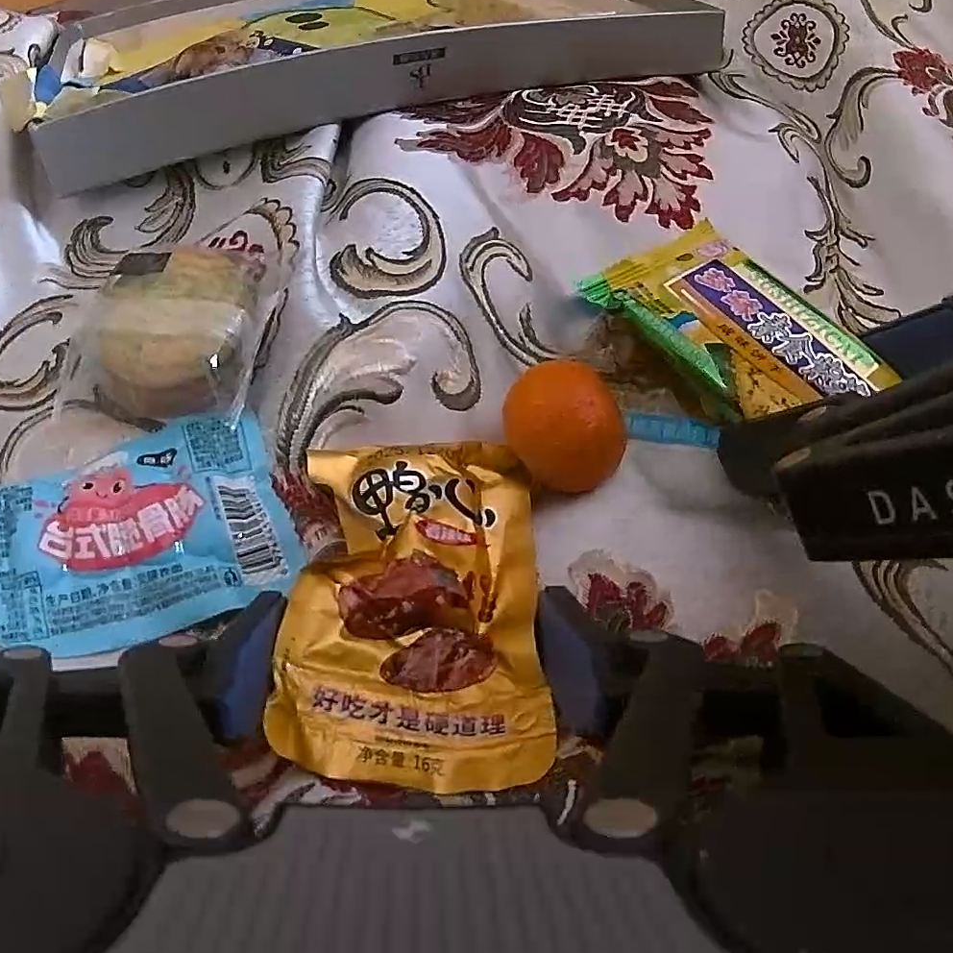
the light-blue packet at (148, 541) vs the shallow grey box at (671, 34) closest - the light-blue packet
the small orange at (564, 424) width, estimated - 31 mm
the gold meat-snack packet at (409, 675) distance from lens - 138 mm
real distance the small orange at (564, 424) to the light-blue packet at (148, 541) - 111 mm
